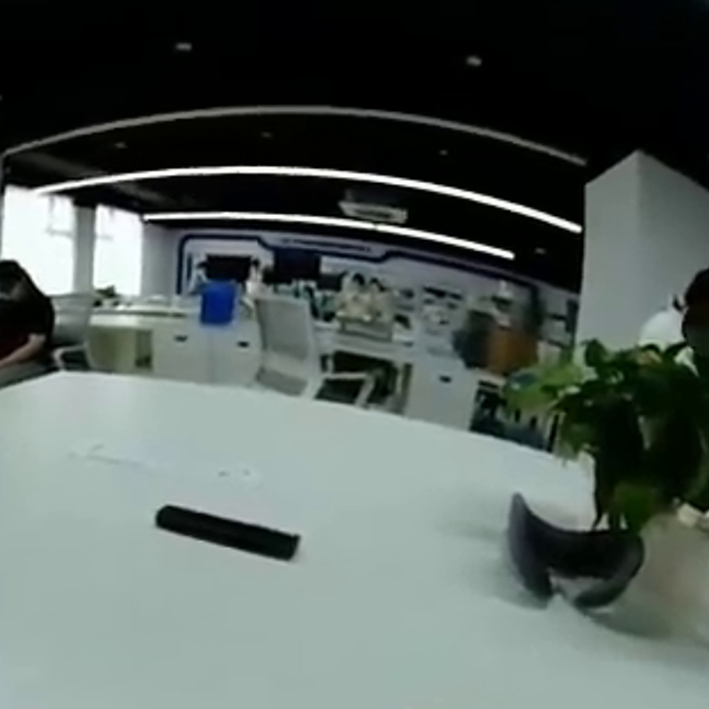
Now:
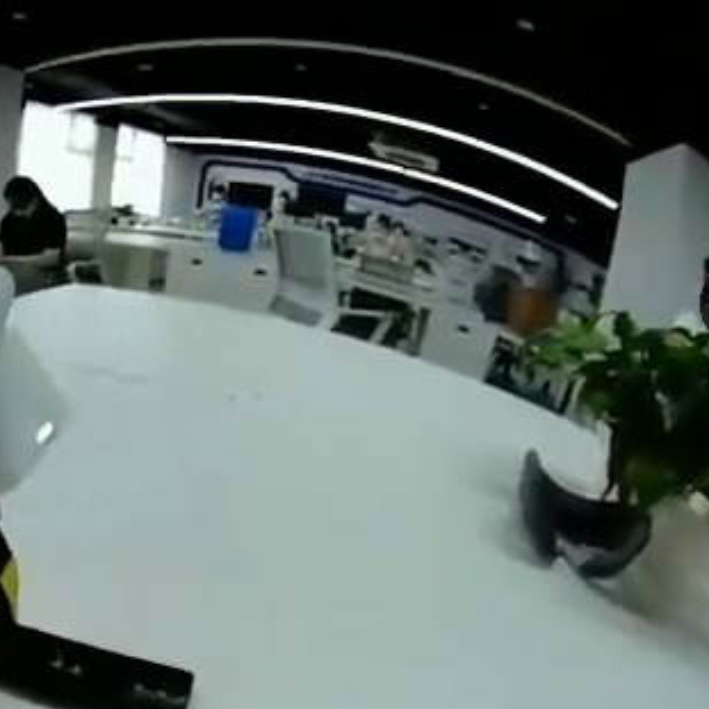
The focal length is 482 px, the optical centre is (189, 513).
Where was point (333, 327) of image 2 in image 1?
[318, 394]
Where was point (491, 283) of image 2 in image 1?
[468, 329]
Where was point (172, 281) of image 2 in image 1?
[157, 360]
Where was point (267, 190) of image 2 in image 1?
[244, 260]
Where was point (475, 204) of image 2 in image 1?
[445, 250]
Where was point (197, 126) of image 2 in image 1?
[171, 202]
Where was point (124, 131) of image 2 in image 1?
[101, 211]
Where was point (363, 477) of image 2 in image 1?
[353, 542]
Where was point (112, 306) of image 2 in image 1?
[100, 391]
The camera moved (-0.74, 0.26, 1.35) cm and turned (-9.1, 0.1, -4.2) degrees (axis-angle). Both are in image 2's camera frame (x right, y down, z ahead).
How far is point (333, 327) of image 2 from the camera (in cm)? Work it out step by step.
Match in image 1: (318, 394)
Lens distortion: too large to triangulate
Estimated depth ≈ 189.6 cm
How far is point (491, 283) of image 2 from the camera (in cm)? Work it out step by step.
Match in image 1: (468, 329)
Lens distortion: too large to triangulate
Estimated depth ≈ 234.3 cm
